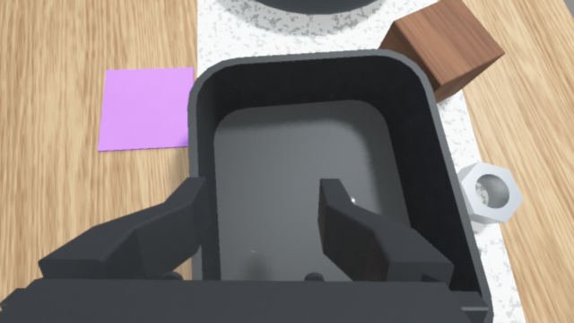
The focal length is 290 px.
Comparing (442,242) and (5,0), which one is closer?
(442,242)

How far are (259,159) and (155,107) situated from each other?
91mm

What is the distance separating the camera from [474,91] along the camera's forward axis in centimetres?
25.1

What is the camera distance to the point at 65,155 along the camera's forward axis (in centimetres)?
21.4

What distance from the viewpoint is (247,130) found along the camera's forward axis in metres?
0.22

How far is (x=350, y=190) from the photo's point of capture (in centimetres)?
21.5

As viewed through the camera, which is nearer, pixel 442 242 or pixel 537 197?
pixel 442 242

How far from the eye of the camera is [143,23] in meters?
0.25

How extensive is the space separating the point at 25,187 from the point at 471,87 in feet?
1.16

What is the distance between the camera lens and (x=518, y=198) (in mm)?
203

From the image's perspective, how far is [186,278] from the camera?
195 mm

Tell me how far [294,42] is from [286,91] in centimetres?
6.6

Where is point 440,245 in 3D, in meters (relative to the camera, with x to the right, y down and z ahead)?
(0.092, 0.050, 0.176)

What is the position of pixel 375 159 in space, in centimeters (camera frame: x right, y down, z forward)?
(6.7, -0.2, 22.4)

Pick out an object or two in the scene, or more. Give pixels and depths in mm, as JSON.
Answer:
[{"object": "nut", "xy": [495, 189], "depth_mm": 216}, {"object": "tile", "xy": [145, 109], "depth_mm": 225}, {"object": "cube", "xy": [444, 45], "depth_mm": 194}, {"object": "bin", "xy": [309, 136], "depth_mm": 226}]

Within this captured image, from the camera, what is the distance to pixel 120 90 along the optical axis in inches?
8.99

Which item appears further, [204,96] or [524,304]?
[524,304]

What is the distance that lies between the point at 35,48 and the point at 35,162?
9.8 cm
